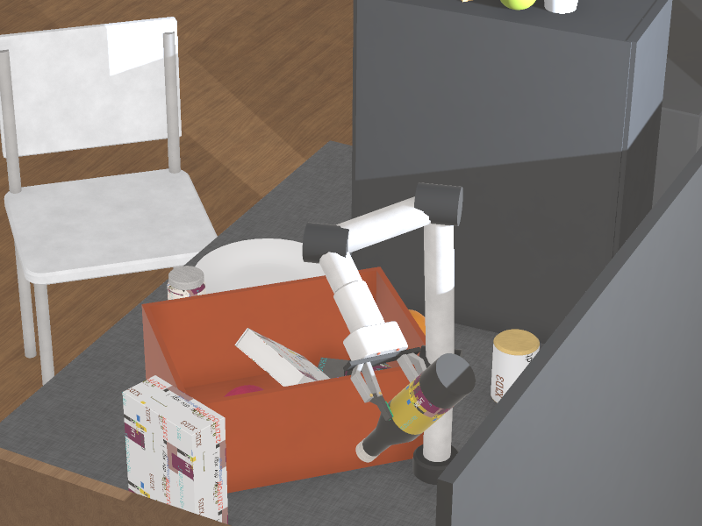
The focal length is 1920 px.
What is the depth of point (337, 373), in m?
3.134
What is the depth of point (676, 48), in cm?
470.1
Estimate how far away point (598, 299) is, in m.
2.586
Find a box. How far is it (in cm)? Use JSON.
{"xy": [175, 449], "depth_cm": 274.9}
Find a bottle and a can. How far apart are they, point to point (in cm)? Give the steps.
Bottle: pixel (420, 404), depth ≈ 248.2 cm
Can: pixel (511, 358), depth ≈ 306.2 cm
Gap across the image ≈ 16.8 cm
Depth gap = 306.2 - 248.2 = 58.0 cm
Distance = √(gap across the image² + depth gap²) = √(16.8² + 58.0²) = 60.4 cm
